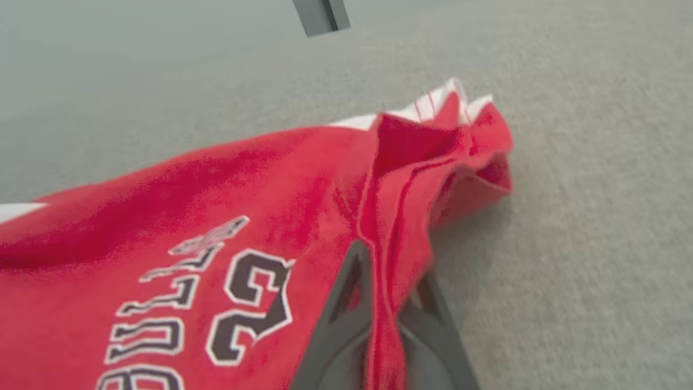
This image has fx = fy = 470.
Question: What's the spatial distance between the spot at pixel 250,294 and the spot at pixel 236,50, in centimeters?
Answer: 64.1

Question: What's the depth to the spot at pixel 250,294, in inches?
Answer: 4.9

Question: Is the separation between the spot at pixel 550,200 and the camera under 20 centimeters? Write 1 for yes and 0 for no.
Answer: 1

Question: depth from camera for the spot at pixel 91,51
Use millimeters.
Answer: 728

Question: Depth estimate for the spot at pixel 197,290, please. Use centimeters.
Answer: 13.1

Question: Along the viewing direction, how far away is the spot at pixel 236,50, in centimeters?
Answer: 70.4

